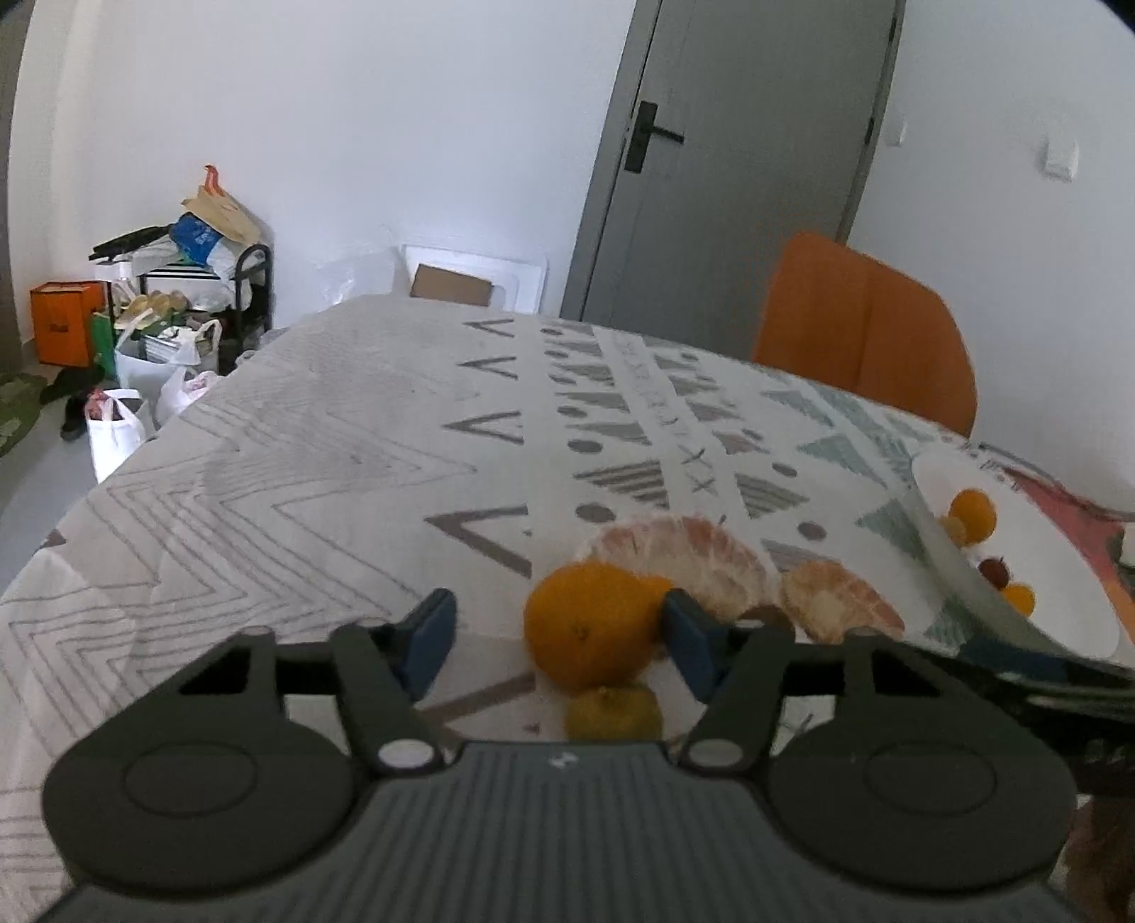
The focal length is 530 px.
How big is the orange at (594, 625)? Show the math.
Real size ≈ 3.8 cm
Edge pixels: (583, 562), (605, 685)
Size in pixels = √((605 - 583)² + (685 - 562)²) = 125 px
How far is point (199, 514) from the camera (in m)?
0.18
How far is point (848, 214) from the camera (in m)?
1.44
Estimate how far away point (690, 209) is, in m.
1.47
